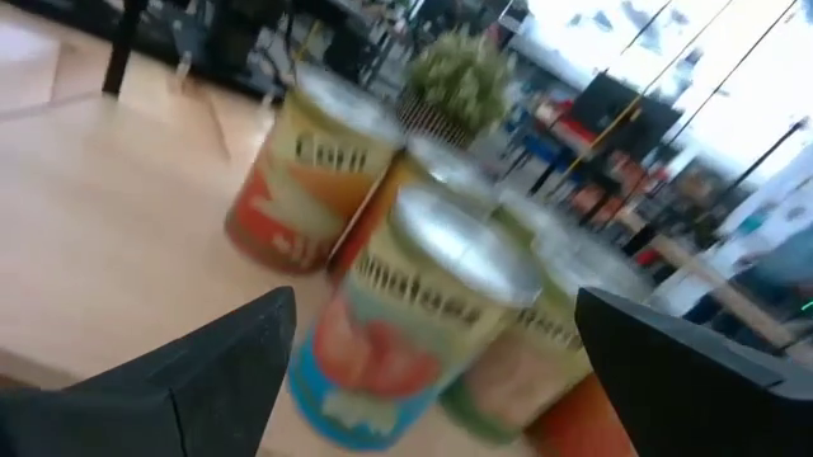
Question: how much further does the gripper need to advance to be level with the green-labelled can located at (531, 363)
[centimeters] Digits only.
Answer: 5.9

Question: The silver lid located at (464, 243) is how far from the camera? [centimeters] Digits only.
Answer: 16.6

Question: Is the arm lined up on the green-labelled can located at (531, 363), give or take 5 centimetres?
Answer: Nope.

Question: Which way is the silver lid located at (464, 243) from the gripper, left or right?
Answer: right

